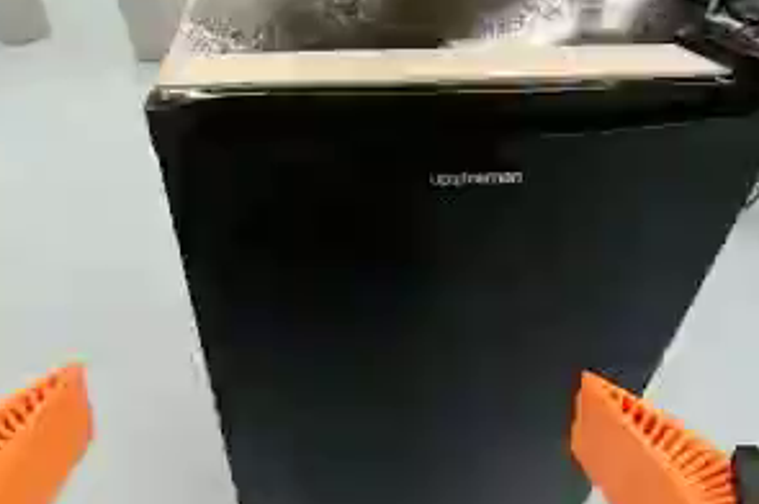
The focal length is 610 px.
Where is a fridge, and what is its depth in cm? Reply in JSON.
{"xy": [402, 330], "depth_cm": 57.7}
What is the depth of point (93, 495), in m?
1.032
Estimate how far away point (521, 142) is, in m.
0.445
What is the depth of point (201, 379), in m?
1.217
